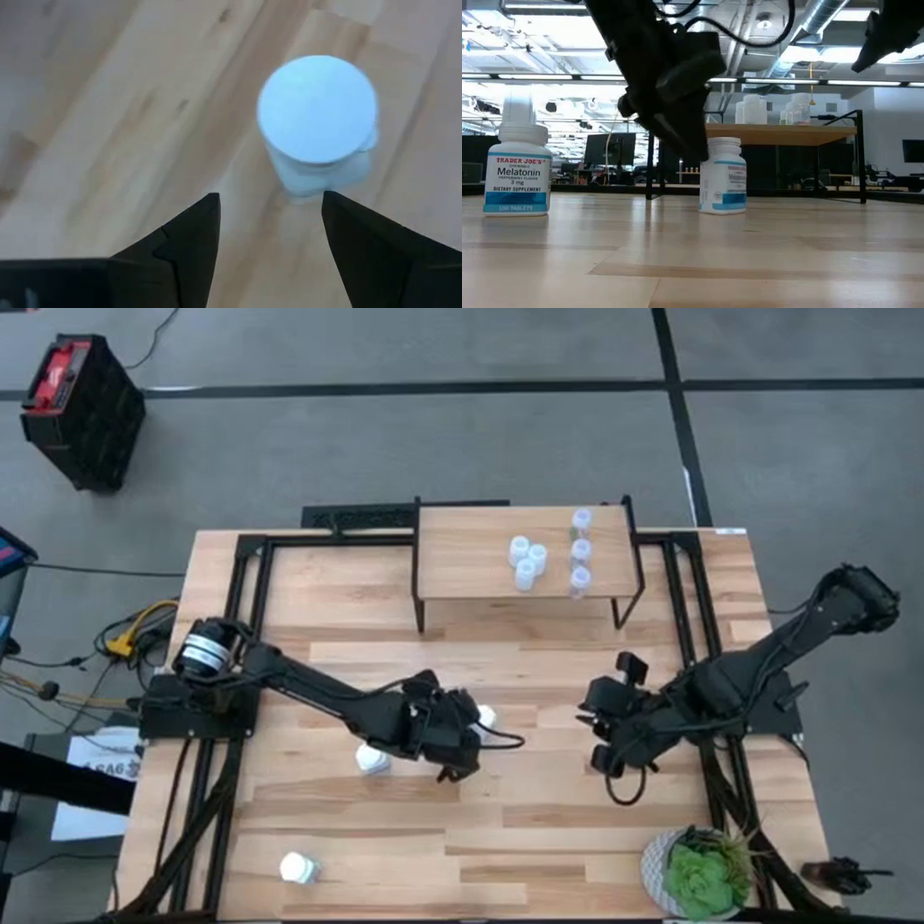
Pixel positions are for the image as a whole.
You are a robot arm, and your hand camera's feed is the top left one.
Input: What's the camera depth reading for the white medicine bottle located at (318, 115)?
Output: The depth is 3.6 inches.
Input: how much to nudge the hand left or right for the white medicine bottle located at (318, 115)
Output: That's 0.5 inches right.
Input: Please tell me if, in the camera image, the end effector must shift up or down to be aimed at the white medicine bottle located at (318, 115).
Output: I'd say up.
